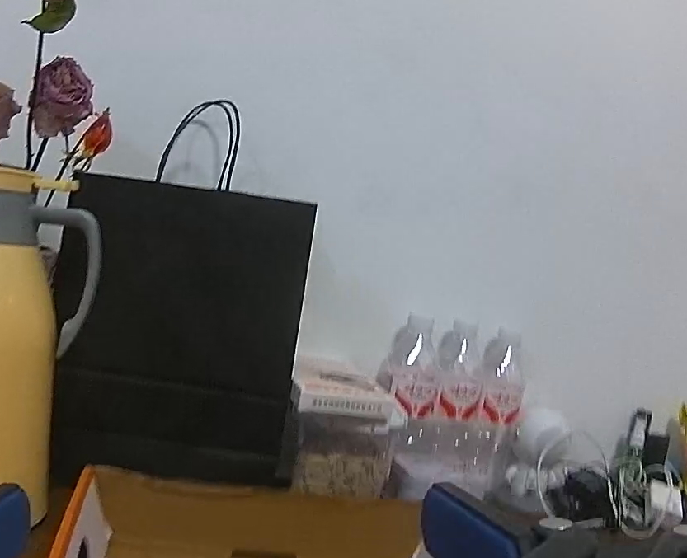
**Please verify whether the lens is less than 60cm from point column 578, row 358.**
No.

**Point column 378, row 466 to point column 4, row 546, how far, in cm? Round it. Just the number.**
56

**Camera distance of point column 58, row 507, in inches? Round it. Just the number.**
20

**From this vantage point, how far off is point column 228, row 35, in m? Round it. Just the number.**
0.69

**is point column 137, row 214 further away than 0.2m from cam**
Yes.

